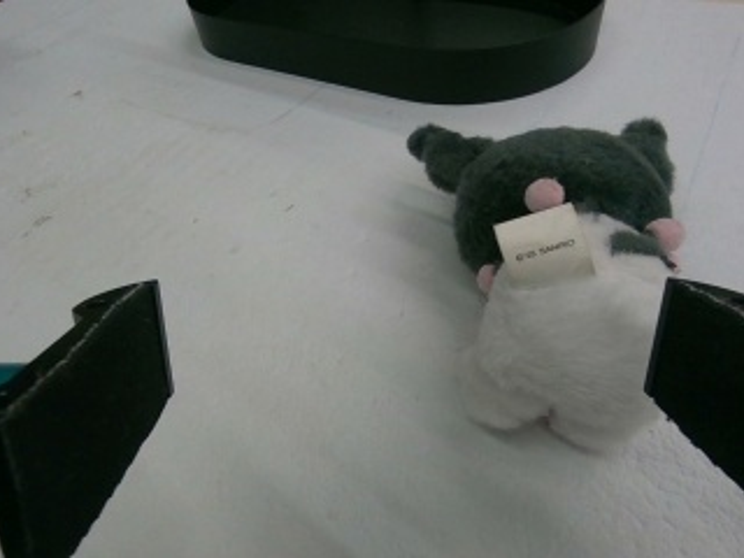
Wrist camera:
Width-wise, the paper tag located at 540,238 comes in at 17 millimeters.
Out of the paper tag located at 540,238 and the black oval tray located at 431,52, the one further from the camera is the black oval tray.
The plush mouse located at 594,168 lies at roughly 140 millimeters from the camera.
